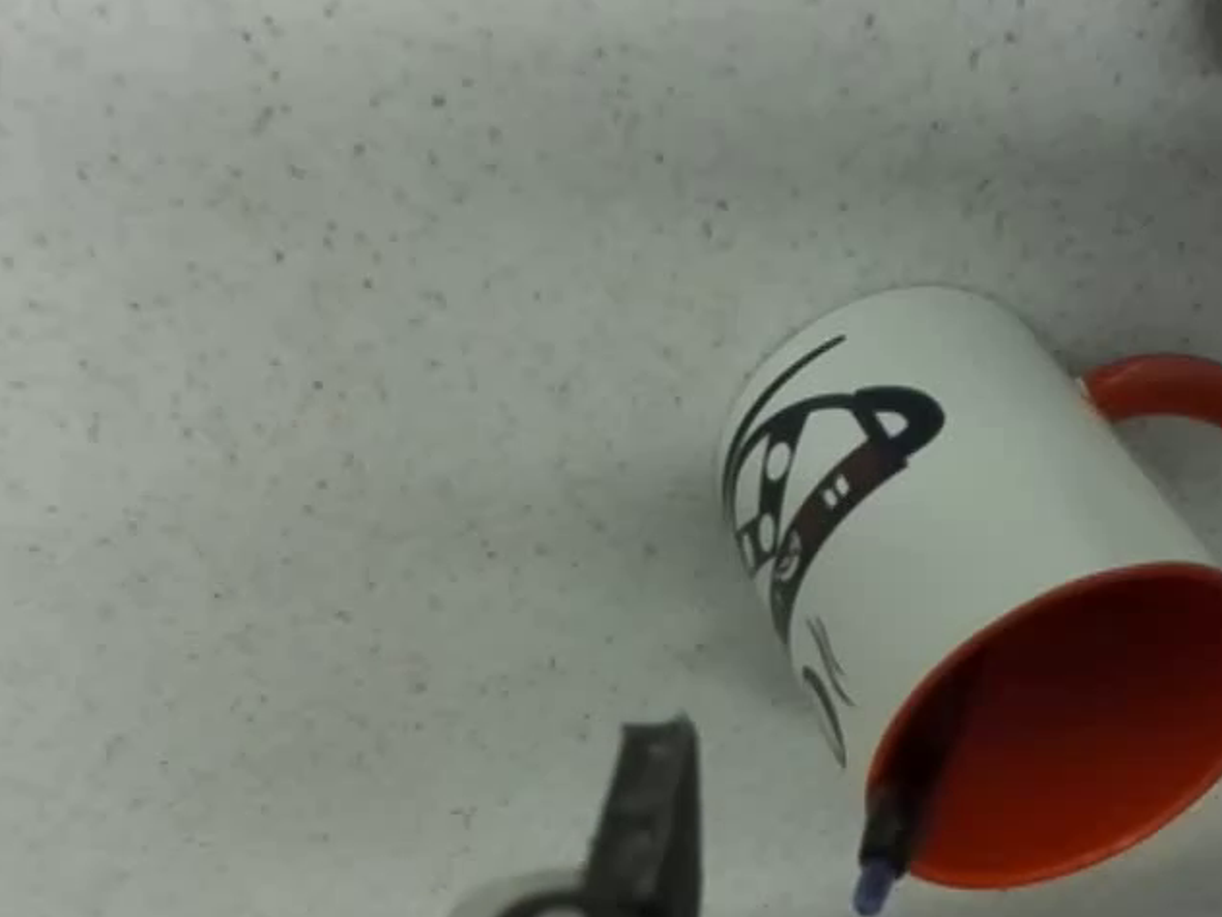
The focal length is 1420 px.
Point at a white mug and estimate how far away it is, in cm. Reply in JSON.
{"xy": [989, 585], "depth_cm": 23.6}
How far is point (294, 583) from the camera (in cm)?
29.7
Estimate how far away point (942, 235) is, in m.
0.293
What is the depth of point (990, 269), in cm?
30.3
